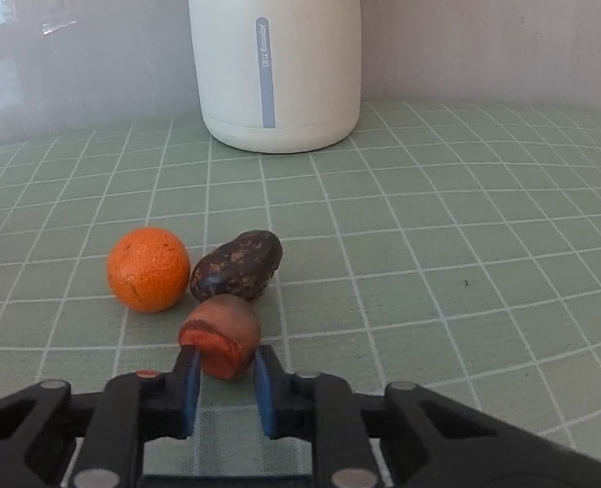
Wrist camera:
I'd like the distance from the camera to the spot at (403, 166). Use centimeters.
About 30.4 cm.
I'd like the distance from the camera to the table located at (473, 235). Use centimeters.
About 24.4 cm.
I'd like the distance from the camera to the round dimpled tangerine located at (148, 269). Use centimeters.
About 17.7 cm.
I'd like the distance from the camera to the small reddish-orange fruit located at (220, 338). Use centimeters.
About 13.1 cm.
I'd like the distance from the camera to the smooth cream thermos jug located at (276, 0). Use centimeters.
About 25.1 cm.
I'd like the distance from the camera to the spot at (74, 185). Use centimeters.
About 29.1 cm.
